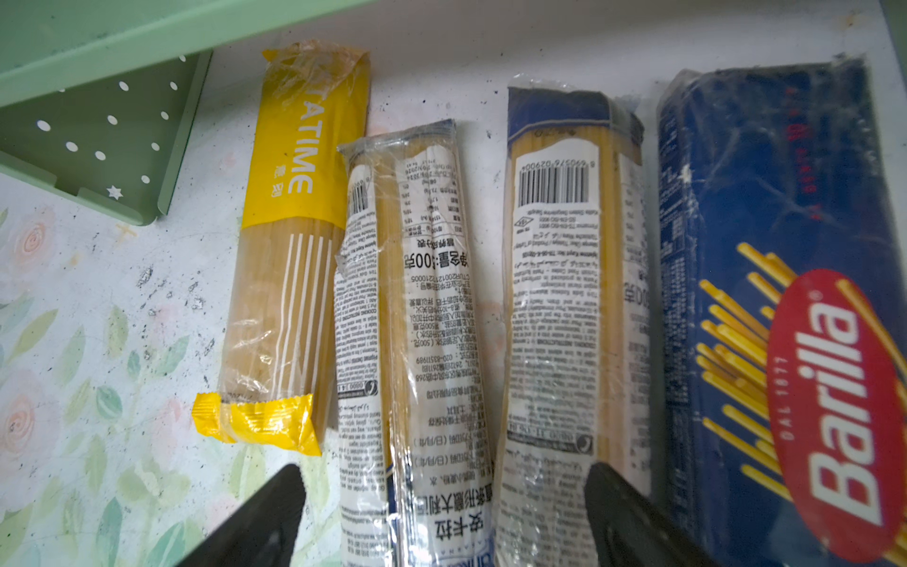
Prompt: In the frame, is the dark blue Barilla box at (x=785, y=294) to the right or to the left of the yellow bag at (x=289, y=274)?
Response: Right

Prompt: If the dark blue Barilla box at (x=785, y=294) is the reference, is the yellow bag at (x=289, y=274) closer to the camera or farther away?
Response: Farther

